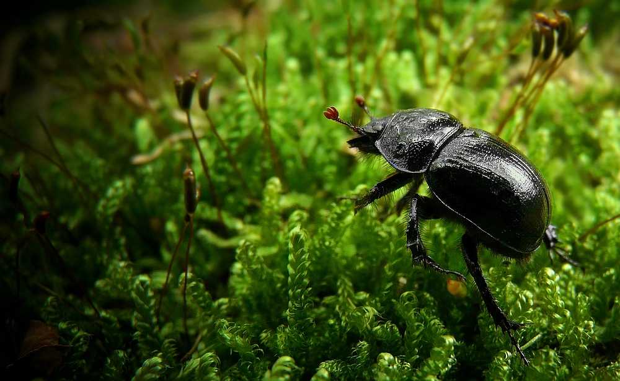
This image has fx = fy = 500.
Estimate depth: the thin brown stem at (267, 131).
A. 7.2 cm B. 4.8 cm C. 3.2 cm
B. 4.8 cm
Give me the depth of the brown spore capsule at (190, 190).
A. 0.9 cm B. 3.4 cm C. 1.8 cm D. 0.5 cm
B. 3.4 cm
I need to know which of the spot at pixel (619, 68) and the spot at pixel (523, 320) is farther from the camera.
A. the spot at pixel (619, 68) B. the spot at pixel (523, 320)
A. the spot at pixel (619, 68)
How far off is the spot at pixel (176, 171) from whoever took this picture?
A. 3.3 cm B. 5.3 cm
B. 5.3 cm
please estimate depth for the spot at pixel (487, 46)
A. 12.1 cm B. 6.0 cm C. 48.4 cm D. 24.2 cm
B. 6.0 cm
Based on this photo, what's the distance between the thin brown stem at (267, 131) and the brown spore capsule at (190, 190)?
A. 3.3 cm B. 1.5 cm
B. 1.5 cm
